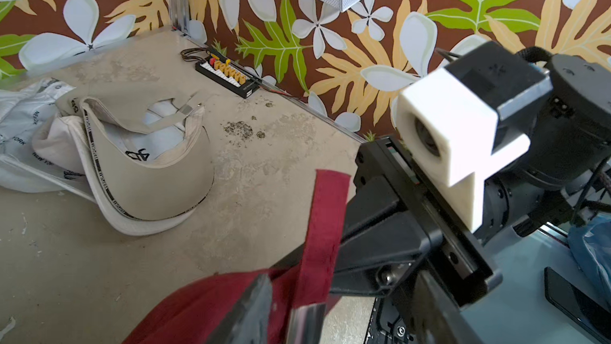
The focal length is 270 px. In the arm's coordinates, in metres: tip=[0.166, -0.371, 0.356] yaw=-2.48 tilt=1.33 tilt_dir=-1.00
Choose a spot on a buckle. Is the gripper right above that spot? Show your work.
Buckle: at (304, 326)
Spot straight below the gripper: (313, 328)
Offset right in the image ≈ -0.004 m
Offset up in the image ≈ 0.001 m
Image right, in the arm's axes = (cos(yaw), sin(yaw)) = (cos(-2.48), sin(-2.48)) = (-0.789, -0.614)
Image up, in the arm's axes = (-sin(yaw), cos(yaw)) = (0.614, -0.789)
Move = offset right × image right + offset up × image up = -0.004 × (-0.789, -0.614) + 0.001 × (0.614, -0.789) = (0.004, 0.002) m
Goal = tip + move = (0.166, -0.371) + (0.004, 0.002) = (0.170, -0.369) m
Length of the move = √(0.004² + 0.002²) = 0.004 m
Lined up (within 0.02 m)? 0.004 < 0.02, so yes
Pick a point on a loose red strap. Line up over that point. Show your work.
Loose red strap: at (325, 226)
Spot straight below the gripper: (313, 328)
Offset right in the image ≈ -0.006 m, ignoring height (the point only appears right of the landing spot because of the viewpoint)
Offset up in the image ≈ 0.028 m
Image right, in the arm's axes = (cos(yaw), sin(yaw)) = (cos(-2.48), sin(-2.48)) = (-0.789, -0.614)
Image up, in the arm's axes = (-sin(yaw), cos(yaw)) = (0.614, -0.789)
Move = offset right × image right + offset up × image up = -0.006 × (-0.789, -0.614) + 0.028 × (0.614, -0.789) = (0.022, -0.018) m
Goal = tip + move = (0.166, -0.371) + (0.022, -0.018) = (0.188, -0.389) m
Length of the move = √(0.022² + (-0.018)²) = 0.028 m
Already lined up (within 0.02 m)? 0.028 ≥ 0.02, so no
